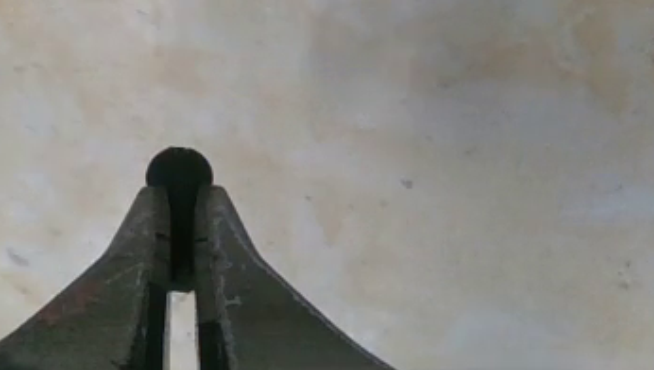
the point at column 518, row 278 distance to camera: 20.9 cm
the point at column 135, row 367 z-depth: 7.3 cm
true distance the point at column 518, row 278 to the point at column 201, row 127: 8.9 cm
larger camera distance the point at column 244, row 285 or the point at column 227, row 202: the point at column 227, row 202
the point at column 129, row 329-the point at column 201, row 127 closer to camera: the point at column 129, row 329
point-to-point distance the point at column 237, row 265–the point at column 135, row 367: 3.3 cm
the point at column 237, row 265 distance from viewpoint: 10.5 cm
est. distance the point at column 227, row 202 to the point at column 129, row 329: 5.1 cm
